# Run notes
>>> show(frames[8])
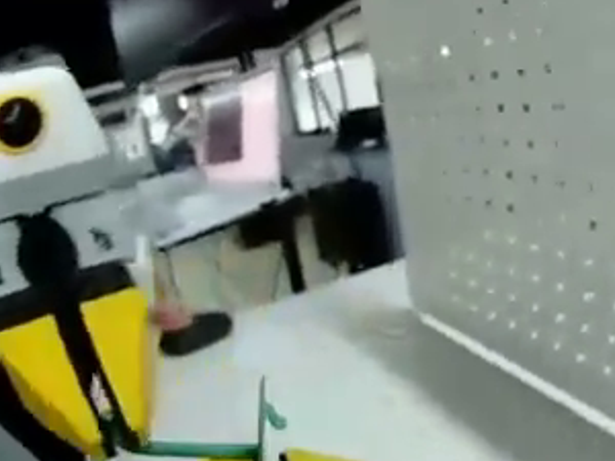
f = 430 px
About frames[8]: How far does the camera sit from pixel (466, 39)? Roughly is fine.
That's 303 millimeters.
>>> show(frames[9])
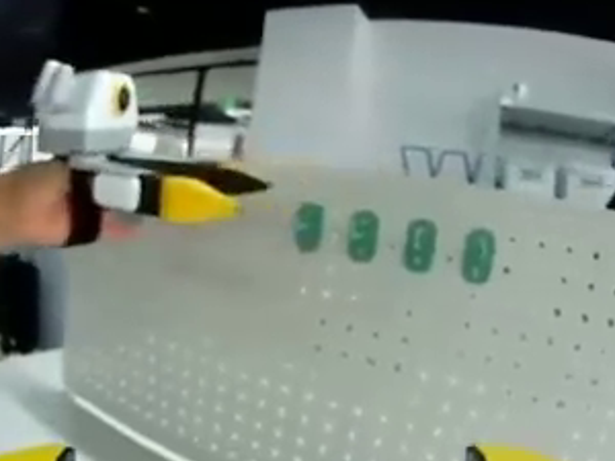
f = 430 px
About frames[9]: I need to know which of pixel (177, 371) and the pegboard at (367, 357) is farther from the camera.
That would be pixel (177, 371).
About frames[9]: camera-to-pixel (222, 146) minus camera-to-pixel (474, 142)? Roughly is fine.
1280 millimeters behind.
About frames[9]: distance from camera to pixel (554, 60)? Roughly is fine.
That's 2340 millimeters.
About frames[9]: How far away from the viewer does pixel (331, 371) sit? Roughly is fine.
It's about 393 millimeters away.
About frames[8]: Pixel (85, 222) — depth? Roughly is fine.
About 163 millimeters.
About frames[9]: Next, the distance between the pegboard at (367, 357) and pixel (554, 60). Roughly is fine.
I'd say 2789 millimeters.
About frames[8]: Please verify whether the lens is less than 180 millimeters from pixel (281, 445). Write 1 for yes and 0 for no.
0
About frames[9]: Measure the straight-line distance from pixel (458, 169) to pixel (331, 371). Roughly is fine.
It comes to 2507 millimeters.
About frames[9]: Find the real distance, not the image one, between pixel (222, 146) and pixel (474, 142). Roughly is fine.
Approximately 2249 millimeters.
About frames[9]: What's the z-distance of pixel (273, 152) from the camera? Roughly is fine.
2955 millimeters, roughly.
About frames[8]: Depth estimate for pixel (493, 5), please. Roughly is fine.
265 millimeters, roughly.
